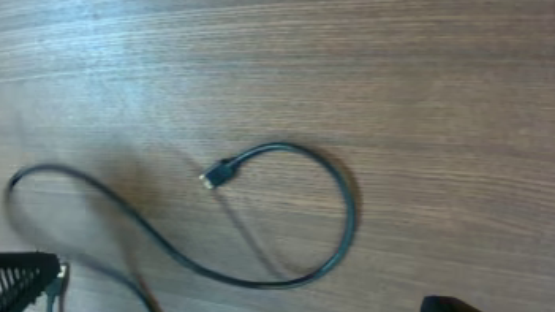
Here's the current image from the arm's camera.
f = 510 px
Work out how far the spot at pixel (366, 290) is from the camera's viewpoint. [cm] approximately 38.6 centimetres
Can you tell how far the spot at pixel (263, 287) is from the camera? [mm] approximately 404 millimetres
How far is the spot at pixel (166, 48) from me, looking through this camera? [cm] approximately 39.7 centimetres
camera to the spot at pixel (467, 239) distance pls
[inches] approximately 14.3 inches
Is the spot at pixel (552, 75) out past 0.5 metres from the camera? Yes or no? no
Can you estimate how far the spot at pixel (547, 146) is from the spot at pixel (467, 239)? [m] approximately 0.075 metres
